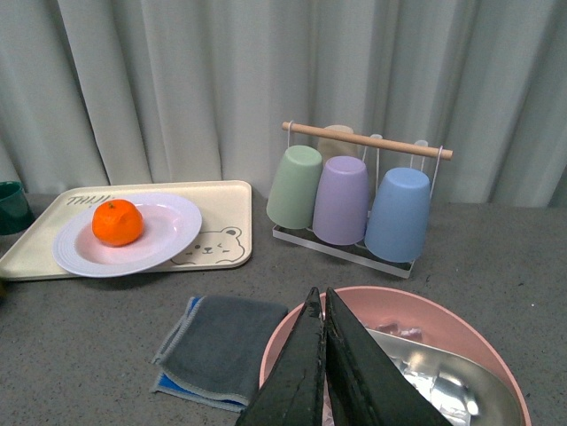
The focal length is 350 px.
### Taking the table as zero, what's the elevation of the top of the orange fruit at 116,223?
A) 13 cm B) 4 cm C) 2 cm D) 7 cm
D)

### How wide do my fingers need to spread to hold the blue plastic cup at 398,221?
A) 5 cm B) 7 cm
B)

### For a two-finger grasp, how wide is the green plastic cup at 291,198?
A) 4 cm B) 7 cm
B)

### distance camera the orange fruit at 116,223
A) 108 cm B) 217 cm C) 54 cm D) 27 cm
C)

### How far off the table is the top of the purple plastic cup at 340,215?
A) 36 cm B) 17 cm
B)

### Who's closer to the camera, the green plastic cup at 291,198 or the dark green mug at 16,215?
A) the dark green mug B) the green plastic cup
B)

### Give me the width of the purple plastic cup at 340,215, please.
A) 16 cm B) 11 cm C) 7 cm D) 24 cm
C)

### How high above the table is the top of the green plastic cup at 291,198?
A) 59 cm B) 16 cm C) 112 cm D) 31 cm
B)

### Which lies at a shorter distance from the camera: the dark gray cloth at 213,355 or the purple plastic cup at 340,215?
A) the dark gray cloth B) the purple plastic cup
A)

